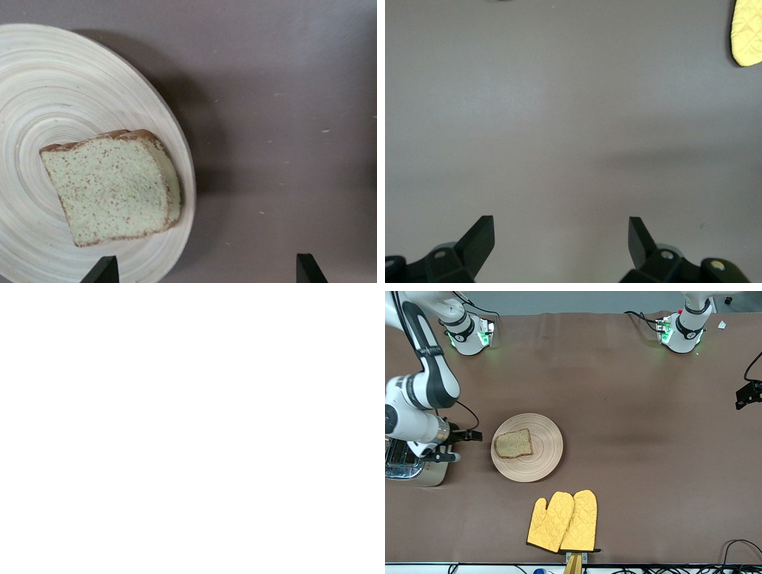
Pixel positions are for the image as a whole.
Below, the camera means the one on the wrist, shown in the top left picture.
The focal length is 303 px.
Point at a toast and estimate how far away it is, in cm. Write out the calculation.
Location: (112, 188)
Opposite edges: (102, 133), (125, 239)
Apparent size = sqrt((125 - 102)^2 + (239 - 133)^2) = 108 px
Actual size: about 11.4 cm
Depth = focal length * actual size / apparent size = 303 * 11.4 / 108 = 32.0 cm
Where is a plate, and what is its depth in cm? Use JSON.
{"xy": [47, 94], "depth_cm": 30.5}
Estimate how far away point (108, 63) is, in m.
0.268
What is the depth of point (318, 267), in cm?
13.2
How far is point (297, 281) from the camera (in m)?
0.145
